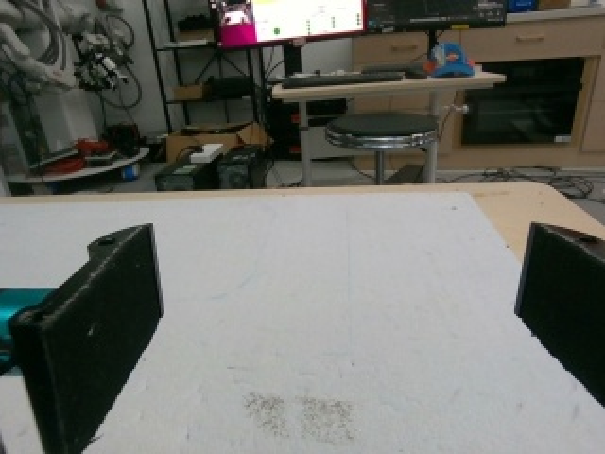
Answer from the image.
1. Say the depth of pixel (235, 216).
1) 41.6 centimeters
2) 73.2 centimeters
1) 41.6 centimeters
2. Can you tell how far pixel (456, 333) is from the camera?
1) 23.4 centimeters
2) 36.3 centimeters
1) 23.4 centimeters
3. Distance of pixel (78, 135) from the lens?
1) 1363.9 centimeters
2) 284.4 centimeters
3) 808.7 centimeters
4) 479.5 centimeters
2) 284.4 centimeters
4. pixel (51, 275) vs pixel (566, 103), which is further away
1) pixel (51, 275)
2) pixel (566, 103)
2) pixel (566, 103)
